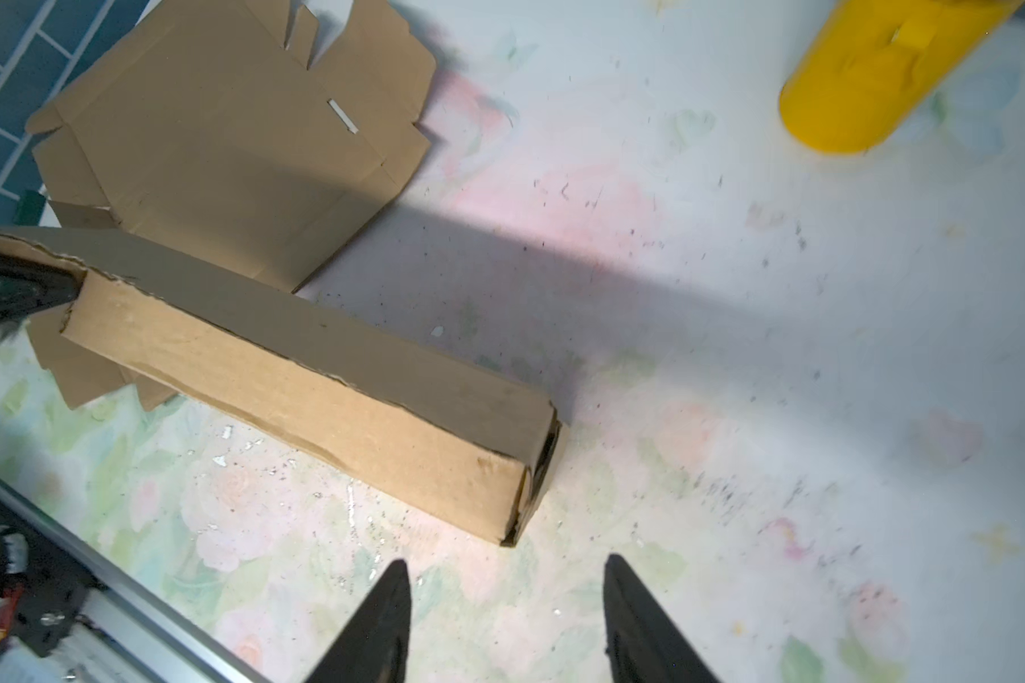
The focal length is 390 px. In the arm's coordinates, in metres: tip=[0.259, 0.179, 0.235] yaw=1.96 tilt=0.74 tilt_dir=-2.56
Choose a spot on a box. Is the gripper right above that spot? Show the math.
Box: at (329, 402)
Where the gripper would land: (525, 532)
Offset right in the picture ≈ -0.082 m
Offset up in the picture ≈ 0.050 m
Picture right, in the arm's axes = (cos(yaw), sin(yaw)) = (cos(1.96), sin(1.96)) = (-0.379, 0.925)
Picture up, in the arm's axes = (-sin(yaw), cos(yaw)) = (-0.925, -0.379)
Move = offset right × picture right + offset up × picture up = -0.082 × (-0.379, 0.925) + 0.050 × (-0.925, -0.379) = (-0.015, -0.095) m
New position = tip + move = (0.259, 0.179) + (-0.015, -0.095) = (0.244, 0.084) m
Length of the move = √((-0.015)² + (-0.095)²) = 0.096 m
Lined up (within 0.02 m)? 0.096 ≥ 0.02, so no
